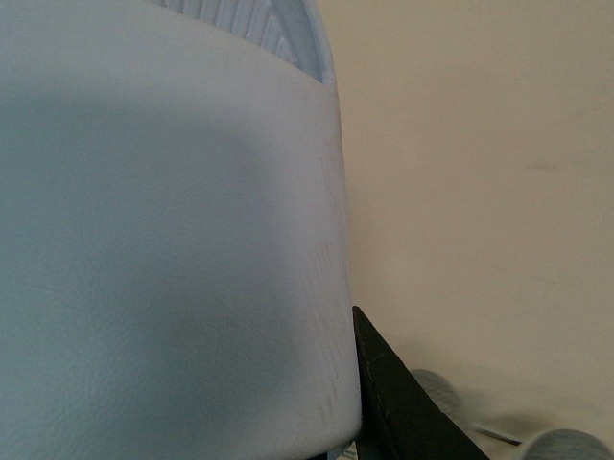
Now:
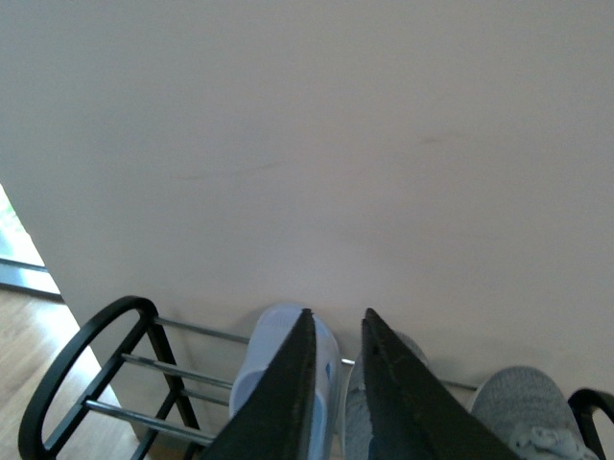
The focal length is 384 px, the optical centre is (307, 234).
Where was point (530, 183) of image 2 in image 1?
out of view
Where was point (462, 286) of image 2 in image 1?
[543, 324]
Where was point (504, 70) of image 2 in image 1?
out of view
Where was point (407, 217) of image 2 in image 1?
[498, 239]
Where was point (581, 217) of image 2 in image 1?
out of view
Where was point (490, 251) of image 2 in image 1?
[596, 295]
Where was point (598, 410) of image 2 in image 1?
out of view
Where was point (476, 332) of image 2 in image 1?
[541, 372]
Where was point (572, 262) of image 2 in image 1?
out of view
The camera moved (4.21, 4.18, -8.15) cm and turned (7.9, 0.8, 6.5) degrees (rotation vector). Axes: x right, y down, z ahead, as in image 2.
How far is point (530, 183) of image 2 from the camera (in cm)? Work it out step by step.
Match in image 1: out of view, so can't triangulate
Depth by eye ~ 31.0 cm
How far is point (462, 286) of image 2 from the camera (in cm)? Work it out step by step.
Match in image 1: (543, 324)
Lens distortion: small
Without the rotation = (543, 324) rotated by (-7.9, -0.8, -6.5) degrees = (556, 352)
Disparity in x = 556 - 462 = 94 px
Pixels from centre = 556 - 307 = 249 px
Depth = (focal length * move right - pixels from centre * move ahead) / disparity = (384 * 4.21 - 249 * (-8.15)) / 94 = (1616.64 - (-2029.35)) / 94 = 3645.99 / 94 = 38.8 cm
